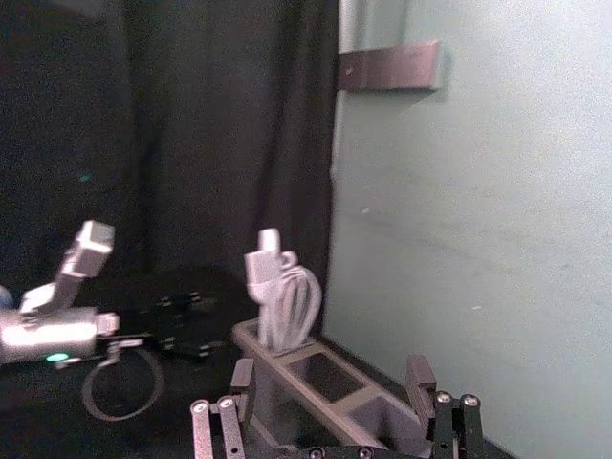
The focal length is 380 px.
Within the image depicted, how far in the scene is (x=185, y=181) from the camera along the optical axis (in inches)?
34.69

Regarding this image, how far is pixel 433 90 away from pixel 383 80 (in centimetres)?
11.3

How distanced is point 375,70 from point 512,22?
0.279 m

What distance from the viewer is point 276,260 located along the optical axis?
386mm

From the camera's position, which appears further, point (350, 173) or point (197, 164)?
point (350, 173)

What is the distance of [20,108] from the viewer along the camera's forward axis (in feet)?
2.150

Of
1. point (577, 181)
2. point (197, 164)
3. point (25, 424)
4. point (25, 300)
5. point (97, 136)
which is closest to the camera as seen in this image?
point (25, 300)

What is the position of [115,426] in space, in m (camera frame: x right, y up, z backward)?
(-0.232, -0.238, -0.454)

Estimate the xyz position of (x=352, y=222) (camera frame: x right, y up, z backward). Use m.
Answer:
(0.125, 0.022, -1.010)

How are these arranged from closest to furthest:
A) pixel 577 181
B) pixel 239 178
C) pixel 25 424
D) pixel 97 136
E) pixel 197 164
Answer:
pixel 25 424, pixel 577 181, pixel 97 136, pixel 197 164, pixel 239 178

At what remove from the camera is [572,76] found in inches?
24.32

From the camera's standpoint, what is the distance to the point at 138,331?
44.9 centimetres

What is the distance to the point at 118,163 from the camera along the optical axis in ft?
2.518

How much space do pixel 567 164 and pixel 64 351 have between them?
2.585 feet

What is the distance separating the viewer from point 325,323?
3.756ft

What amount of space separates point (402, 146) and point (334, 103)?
220 mm

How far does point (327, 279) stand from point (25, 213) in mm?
734

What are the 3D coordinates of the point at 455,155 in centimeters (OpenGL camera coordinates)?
(31.2, 15.6, -78.0)

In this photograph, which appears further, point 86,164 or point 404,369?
point 404,369

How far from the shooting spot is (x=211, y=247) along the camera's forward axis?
0.977 metres

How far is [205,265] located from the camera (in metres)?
0.980

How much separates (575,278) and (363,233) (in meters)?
0.469

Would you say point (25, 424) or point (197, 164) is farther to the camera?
point (197, 164)
